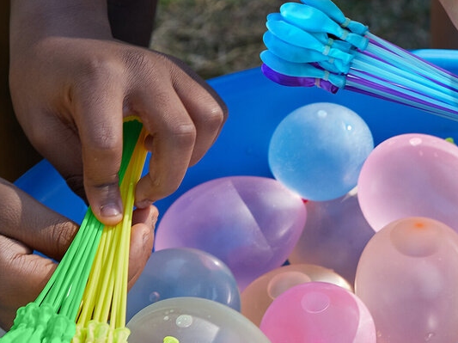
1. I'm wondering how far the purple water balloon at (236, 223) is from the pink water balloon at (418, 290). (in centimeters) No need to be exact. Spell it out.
twelve centimetres
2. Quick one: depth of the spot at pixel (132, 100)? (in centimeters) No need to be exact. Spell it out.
seventy-five centimetres
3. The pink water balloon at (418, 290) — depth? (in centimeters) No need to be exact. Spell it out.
eighty-one centimetres
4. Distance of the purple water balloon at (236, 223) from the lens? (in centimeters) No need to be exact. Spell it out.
eighty-six centimetres
